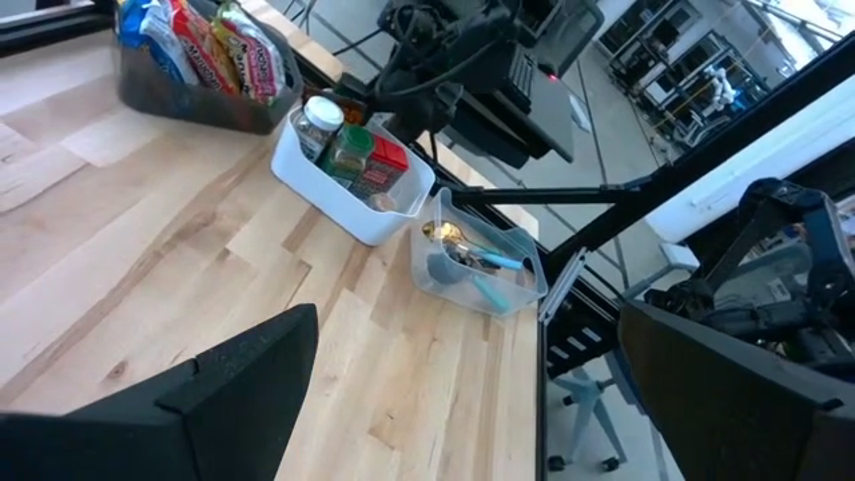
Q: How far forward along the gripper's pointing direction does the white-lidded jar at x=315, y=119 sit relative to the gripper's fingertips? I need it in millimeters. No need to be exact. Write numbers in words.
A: four hundred sixteen millimetres
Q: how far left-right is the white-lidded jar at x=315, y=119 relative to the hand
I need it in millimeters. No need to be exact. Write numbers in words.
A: left one hundred forty-four millimetres
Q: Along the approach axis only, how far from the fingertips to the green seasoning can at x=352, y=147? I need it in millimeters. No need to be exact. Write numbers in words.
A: four hundred seventeen millimetres
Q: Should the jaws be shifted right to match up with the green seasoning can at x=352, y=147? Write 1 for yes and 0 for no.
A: 0
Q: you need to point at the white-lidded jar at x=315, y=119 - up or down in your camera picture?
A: up
